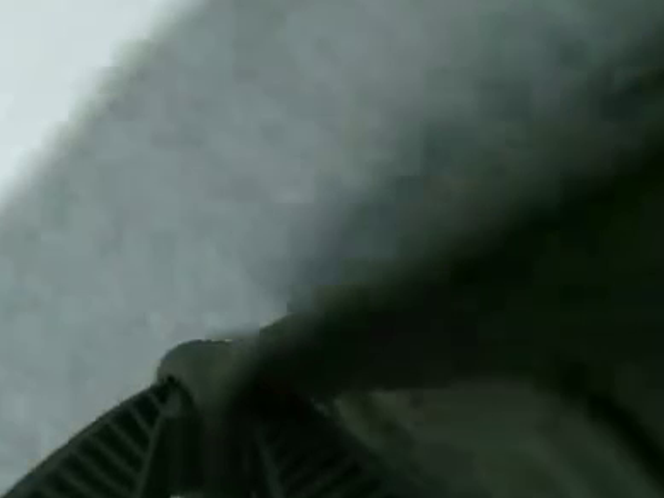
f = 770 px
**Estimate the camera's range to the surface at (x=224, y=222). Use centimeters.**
About 22.5 cm.

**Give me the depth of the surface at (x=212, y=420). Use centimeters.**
About 12.1 cm.

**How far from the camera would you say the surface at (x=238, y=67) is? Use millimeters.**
About 222 mm.

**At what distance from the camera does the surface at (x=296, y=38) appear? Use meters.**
About 0.217 m.

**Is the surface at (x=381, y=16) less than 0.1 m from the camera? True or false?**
False.

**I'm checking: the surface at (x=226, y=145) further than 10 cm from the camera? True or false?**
True.

